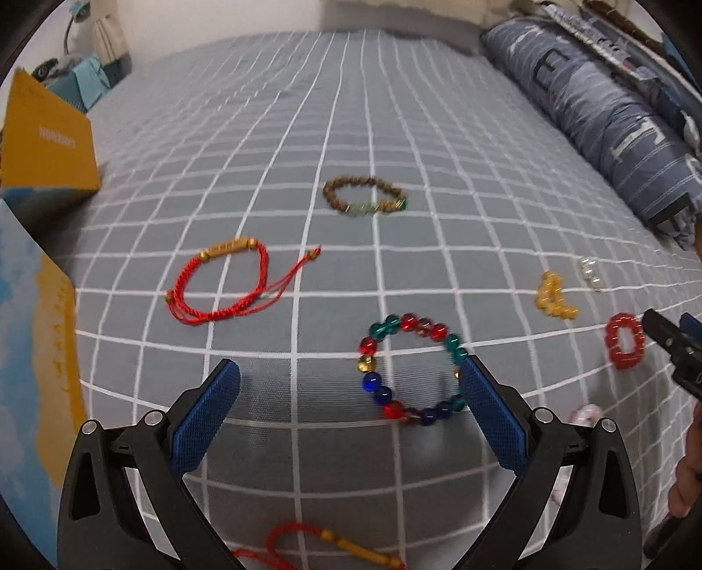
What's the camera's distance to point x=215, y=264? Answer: About 16.6 cm
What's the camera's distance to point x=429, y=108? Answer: About 37.0 cm
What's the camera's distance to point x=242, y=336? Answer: About 14.1 cm
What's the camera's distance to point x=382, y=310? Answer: About 15.5 cm
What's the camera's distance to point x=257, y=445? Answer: About 11.2 cm
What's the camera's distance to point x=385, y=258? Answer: About 17.7 cm
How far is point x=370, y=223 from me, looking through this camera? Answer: About 19.5 cm
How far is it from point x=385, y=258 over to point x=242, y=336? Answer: About 10.2 cm
